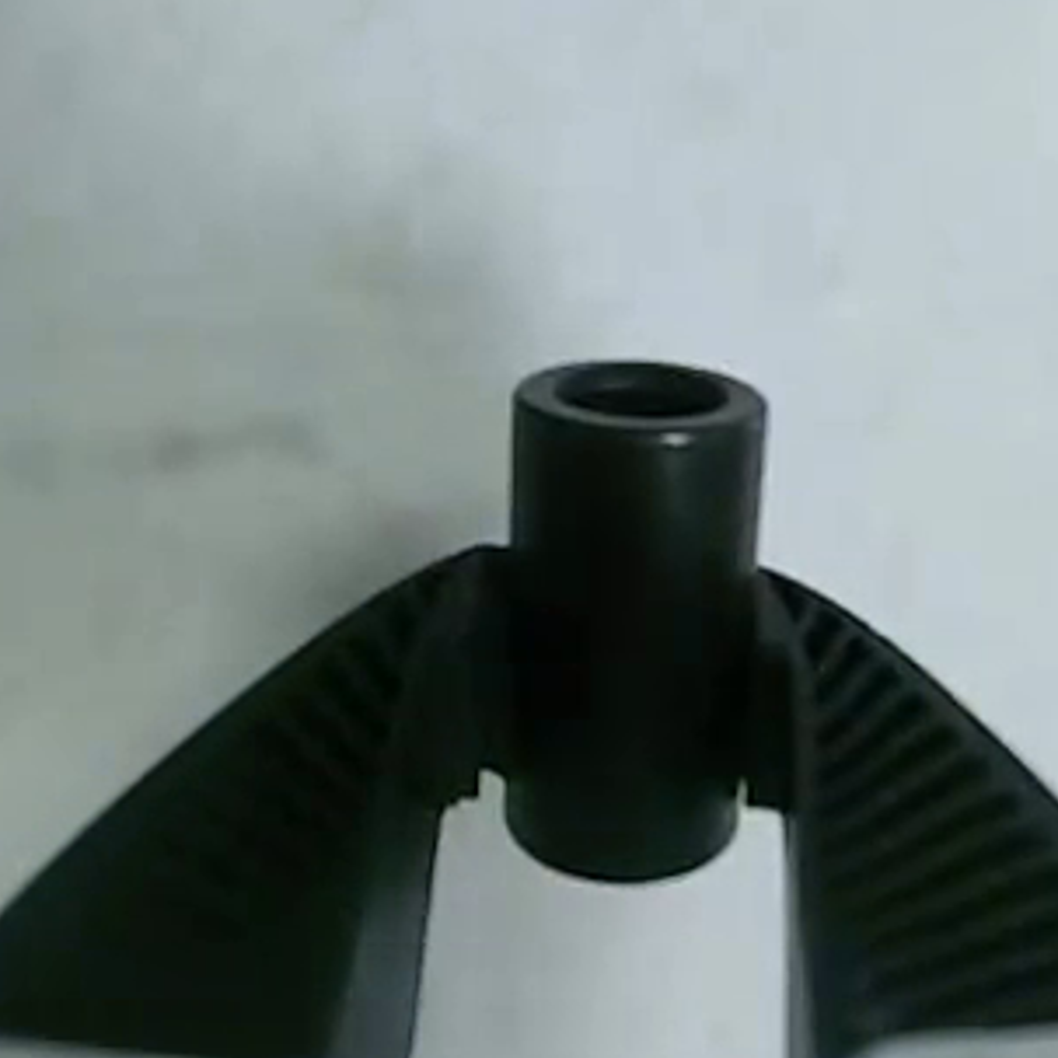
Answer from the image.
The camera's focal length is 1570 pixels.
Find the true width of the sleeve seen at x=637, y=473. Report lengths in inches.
0.8 in
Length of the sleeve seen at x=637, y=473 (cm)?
4.3 cm
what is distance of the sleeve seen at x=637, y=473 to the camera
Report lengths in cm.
11.9 cm
